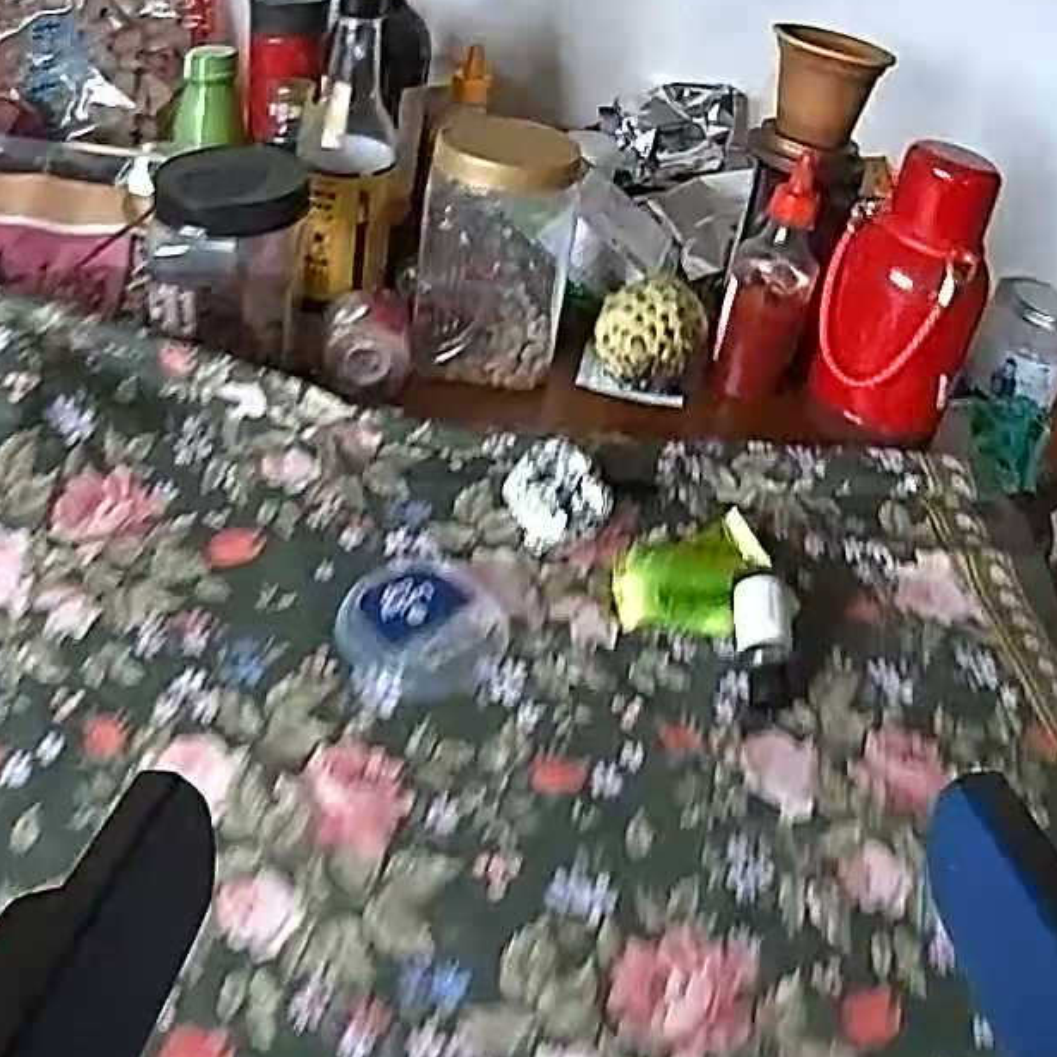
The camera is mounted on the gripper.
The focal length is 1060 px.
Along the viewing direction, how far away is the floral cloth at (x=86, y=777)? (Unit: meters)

0.409 meters, roughly.

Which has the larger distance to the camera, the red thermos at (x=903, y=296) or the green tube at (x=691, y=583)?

It's the red thermos.

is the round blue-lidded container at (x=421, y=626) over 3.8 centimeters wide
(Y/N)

Y

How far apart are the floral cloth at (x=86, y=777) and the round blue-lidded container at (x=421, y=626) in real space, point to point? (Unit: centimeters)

Looks like 17.2 centimeters.

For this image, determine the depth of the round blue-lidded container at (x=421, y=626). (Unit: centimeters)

49.4 centimeters from the camera.

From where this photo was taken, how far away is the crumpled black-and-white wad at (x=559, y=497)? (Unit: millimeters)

552 millimeters from the camera.

